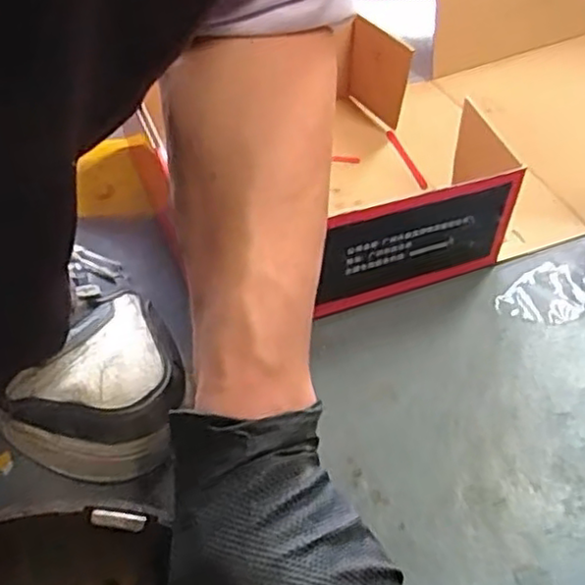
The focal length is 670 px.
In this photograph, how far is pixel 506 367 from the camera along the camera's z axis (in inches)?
17.21

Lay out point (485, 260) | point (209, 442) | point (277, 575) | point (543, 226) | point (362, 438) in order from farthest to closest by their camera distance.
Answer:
point (543, 226) > point (485, 260) > point (362, 438) > point (209, 442) > point (277, 575)

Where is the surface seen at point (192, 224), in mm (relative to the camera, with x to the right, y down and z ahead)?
(-48, -33, 325)

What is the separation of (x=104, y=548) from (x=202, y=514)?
0.078 m

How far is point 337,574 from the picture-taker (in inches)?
10.50

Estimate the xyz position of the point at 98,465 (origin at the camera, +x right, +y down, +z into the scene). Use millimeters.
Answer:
(-105, 94, 374)

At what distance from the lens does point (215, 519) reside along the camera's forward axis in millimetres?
272

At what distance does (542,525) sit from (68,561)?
245mm

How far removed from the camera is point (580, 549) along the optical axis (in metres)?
0.358

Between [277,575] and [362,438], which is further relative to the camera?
[362,438]

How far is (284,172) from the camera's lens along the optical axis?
0.314 metres

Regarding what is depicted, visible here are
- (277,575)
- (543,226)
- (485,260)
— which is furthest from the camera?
(543,226)

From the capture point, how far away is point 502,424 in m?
0.409

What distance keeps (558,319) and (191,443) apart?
0.293 m

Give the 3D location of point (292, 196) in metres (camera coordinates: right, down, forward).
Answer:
(0.000, -0.045, 0.315)

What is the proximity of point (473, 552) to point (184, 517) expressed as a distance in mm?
163

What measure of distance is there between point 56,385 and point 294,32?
0.732 feet

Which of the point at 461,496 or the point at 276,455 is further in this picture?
the point at 461,496

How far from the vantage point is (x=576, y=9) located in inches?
28.11

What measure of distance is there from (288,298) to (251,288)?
0.017m

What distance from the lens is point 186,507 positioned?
0.285 metres

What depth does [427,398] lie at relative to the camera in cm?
42.4

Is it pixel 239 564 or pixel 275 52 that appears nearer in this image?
pixel 239 564
